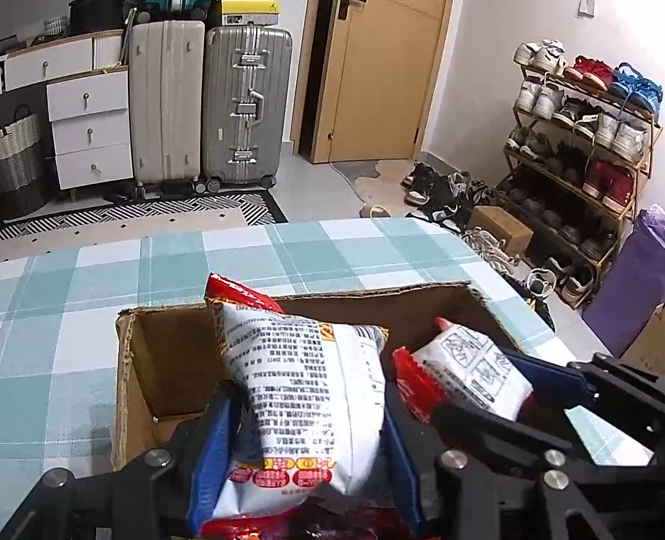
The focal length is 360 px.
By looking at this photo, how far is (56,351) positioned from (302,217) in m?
1.550

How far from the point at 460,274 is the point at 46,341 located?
575 millimetres

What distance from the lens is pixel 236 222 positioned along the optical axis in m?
1.643

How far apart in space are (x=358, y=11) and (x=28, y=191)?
234.2 centimetres

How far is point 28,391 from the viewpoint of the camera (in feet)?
0.789

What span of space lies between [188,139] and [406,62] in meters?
1.736

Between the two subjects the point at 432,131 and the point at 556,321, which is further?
the point at 432,131

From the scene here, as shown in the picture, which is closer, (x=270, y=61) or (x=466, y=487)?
(x=466, y=487)

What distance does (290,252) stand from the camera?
1.644 ft

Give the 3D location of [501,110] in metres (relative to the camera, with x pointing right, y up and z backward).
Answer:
(1.223, 1.167, -2.172)

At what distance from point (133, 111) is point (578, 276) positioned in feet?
8.266

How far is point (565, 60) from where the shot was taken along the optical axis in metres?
1.400

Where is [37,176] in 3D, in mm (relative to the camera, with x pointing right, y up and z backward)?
(-1653, 588, -1454)

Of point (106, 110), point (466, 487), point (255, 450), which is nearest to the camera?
point (466, 487)

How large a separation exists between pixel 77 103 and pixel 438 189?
2199mm

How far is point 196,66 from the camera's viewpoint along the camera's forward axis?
1479 mm

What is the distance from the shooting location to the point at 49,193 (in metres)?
1.574

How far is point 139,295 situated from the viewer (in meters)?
0.382

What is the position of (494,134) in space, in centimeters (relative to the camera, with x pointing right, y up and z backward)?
(119.0, 100.4, -227.3)

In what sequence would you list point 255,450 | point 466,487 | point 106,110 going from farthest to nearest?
1. point 106,110
2. point 255,450
3. point 466,487

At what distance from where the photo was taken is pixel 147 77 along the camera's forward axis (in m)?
1.407

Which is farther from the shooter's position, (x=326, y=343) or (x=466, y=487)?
(x=326, y=343)

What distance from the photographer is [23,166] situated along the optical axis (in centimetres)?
132.8
